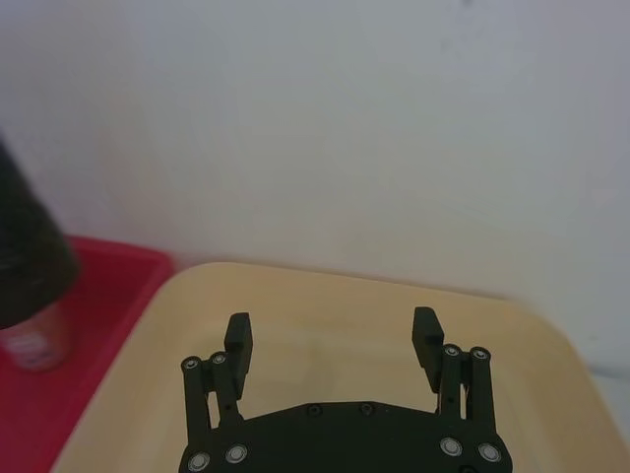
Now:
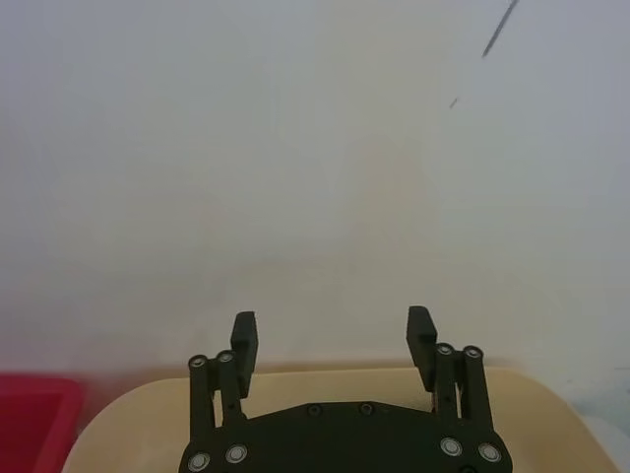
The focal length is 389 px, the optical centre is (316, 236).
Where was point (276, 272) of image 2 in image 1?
[314, 184]
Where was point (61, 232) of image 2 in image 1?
[172, 138]
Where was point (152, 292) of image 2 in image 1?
[226, 192]
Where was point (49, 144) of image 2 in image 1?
[170, 74]
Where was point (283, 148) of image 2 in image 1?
[317, 80]
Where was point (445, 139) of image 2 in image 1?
[442, 76]
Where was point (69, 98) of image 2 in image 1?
[183, 42]
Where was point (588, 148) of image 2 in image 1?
[575, 87]
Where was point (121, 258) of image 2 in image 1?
[207, 162]
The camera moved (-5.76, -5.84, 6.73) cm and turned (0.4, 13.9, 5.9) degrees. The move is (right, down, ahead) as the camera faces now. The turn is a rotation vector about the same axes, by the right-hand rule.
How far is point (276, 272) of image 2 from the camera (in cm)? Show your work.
In image 1: (314, 184)
Lens distortion: small
Without the rotation = (314, 184) rotated by (-0.4, -13.9, -5.9) degrees = (212, 191)
Disparity in y = 191 - 272 = -81 px
Pixels from centre = 191 - 236 = -45 px
Depth = (focal length · move down - pixels from centre · move ahead) / disparity = (389 · (-5.84) - (-45) · 6.73) / (-81) = (-2271.76 - (-302.85)) / (-81) = -1968.91 / (-81) = 24.3 cm
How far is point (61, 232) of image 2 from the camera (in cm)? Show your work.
In image 1: (172, 138)
Lens distortion: small
Without the rotation = (172, 138) rotated by (-0.4, -13.9, -5.9) degrees = (41, 150)
Disparity in y = 150 - 232 = -82 px
Pixels from centre = 150 - 236 = -86 px
Depth = (focal length · move down - pixels from centre · move ahead) / disparity = (389 · (-5.84) - (-86) · 6.73) / (-82) = (-2271.76 - (-578.78)) / (-82) = -1692.98 / (-82) = 20.6 cm
